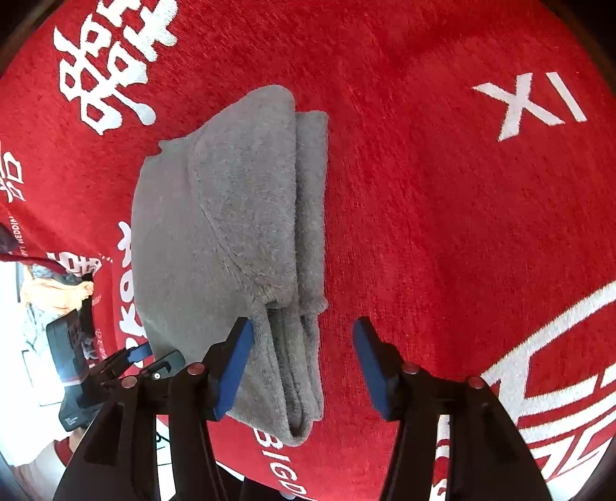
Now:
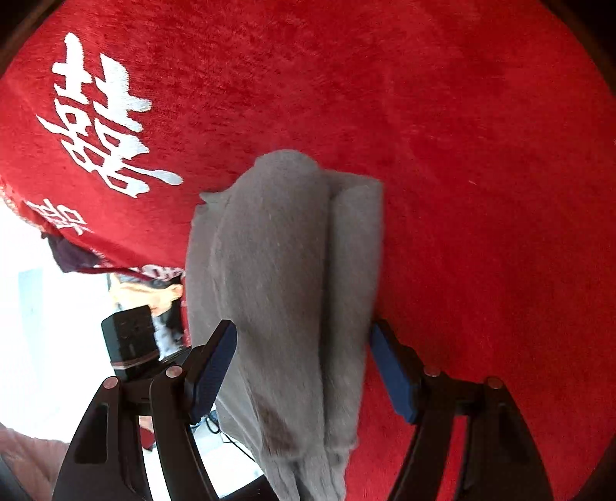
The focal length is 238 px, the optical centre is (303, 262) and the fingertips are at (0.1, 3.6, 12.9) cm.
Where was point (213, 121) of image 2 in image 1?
[213, 72]
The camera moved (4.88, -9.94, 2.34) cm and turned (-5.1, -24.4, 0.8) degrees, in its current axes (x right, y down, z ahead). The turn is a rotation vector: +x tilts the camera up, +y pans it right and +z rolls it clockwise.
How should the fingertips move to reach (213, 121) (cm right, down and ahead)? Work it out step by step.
Match in image 1: (213, 72)
Lens distortion: too large to triangulate
Depth by eye ~ 14.9 cm
Right of the camera ~ -6.8 cm
Down from the camera ~ -10.7 cm
From the fingertips = (right, down, depth) - fingertips = (-6.8, -10.7, 14.9) - (0.1, 3.6, 12.9) = (-6.9, -14.3, 2.0) cm
Would the fingertips close on that exact spot? no
